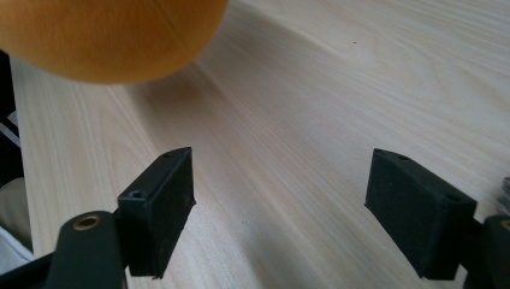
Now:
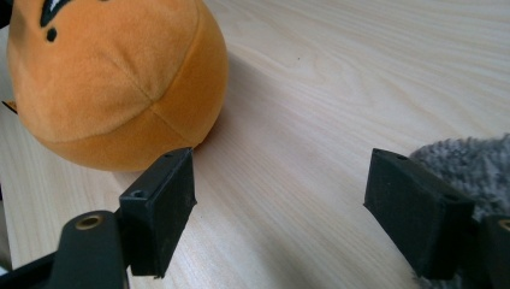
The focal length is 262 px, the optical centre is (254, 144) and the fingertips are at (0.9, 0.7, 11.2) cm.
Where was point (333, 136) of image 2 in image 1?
[401, 138]
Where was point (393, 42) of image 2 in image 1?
[476, 27]
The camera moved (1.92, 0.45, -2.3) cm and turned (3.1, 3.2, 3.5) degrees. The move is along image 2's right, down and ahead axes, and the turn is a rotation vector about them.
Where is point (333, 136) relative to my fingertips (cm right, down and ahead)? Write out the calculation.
In image 1: (401, 138)
Lens distortion: small
Corrected for the turn = (401, 138) rotated by (-3.1, -3.2, -3.5) degrees = (382, 144)
Parallax in x = 382 - 333 = 49 px
Pixels from centre = 382 - 254 = 128 px
Depth = (focal length · move right - pixels from centre · move ahead) / parallax = (262 · 1.92 - 128 · (-2.3)) / 49 = (503.04 - (-294.4)) / 49 = 797.44 / 49 = 16.3 cm
Right of the camera = (x - centre x) · depth / focal length = (333 - 254) · 16.3 / 262 = 4.9 cm
Down from the camera = (y - centre y) · depth / focal length = (136 - 144) · 16.3 / 262 = -0.5 cm
From the fingertips = (right, down, depth) - fingertips = (4.9, -0.5, 16.3) - (0.9, 0.7, 11.2) = (4.0, -1.2, 5.1) cm
Between the fingers? no
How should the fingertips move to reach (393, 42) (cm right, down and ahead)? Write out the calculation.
In image 1: (476, 27)
Lens distortion: small
Corrected for the turn = (476, 27) rotated by (-3.1, -3.2, -3.5) degrees = (441, 36)
Parallax in x = 441 - 393 = 48 px
Pixels from centre = 441 - 254 = 187 px
Depth = (focal length · move right - pixels from centre · move ahead) / parallax = (262 · 1.92 - 187 · (-2.3)) / 48 = (503.04 - (-430.1)) / 48 = 933.14 / 48 = 19.4 cm
Right of the camera = (x - centre x) · depth / focal length = (393 - 254) · 19.4 / 262 = 10.3 cm
Down from the camera = (y - centre y) · depth / focal length = (42 - 144) · 19.4 / 262 = -7.6 cm
From the fingertips = (right, down, depth) - fingertips = (10.3, -7.6, 19.4) - (0.9, 0.7, 11.2) = (9.4, -8.3, 8.2) cm
Between the fingers? no
